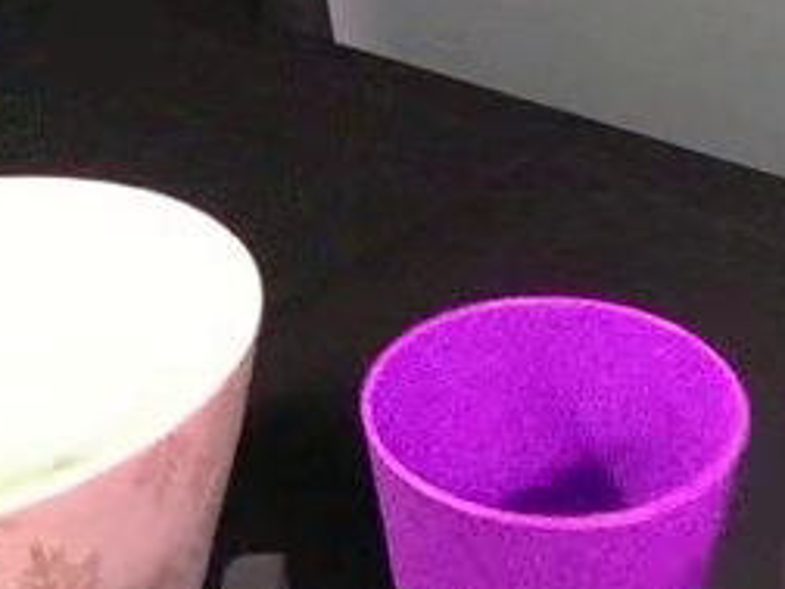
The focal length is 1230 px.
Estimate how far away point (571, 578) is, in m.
0.182
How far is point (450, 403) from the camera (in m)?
0.234
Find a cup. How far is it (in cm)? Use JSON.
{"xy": [559, 440], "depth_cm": 24.2}
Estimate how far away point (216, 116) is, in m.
0.539
